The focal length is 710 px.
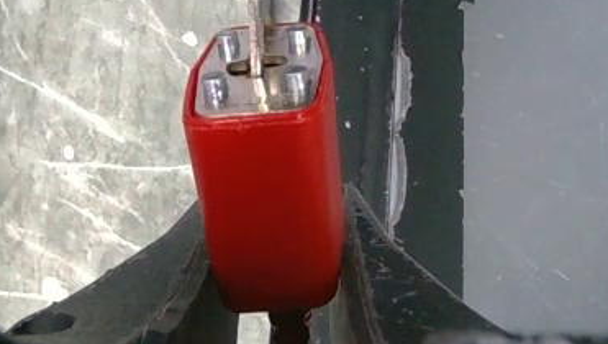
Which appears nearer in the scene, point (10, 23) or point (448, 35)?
point (10, 23)

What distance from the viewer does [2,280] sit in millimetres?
403

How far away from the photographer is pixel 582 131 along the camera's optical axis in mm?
534

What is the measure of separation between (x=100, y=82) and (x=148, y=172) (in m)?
0.064

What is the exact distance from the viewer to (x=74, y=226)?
0.420 metres

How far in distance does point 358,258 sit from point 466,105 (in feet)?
1.396

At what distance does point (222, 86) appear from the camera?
10.0 centimetres

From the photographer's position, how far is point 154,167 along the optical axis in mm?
439

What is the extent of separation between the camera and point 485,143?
506mm

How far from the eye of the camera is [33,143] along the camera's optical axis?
0.422m

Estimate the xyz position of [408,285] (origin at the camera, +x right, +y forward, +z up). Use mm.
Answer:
(13, 91, -14)

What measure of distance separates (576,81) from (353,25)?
0.186 meters

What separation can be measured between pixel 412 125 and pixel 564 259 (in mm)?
146

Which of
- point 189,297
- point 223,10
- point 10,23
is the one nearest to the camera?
point 189,297

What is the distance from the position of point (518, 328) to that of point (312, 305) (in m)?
0.406

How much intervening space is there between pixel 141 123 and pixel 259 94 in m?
0.357

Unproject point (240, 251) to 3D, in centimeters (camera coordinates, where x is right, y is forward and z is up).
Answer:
(-0.9, 10.8, -1.2)

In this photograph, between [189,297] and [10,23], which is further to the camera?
[10,23]

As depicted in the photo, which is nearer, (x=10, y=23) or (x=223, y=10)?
(x=10, y=23)

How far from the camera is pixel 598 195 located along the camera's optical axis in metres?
0.525

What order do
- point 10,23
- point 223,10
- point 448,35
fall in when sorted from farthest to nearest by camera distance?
point 448,35 → point 223,10 → point 10,23

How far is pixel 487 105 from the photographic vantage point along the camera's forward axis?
1.686 feet

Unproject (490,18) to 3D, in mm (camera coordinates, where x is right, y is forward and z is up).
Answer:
(143, 531, 117)
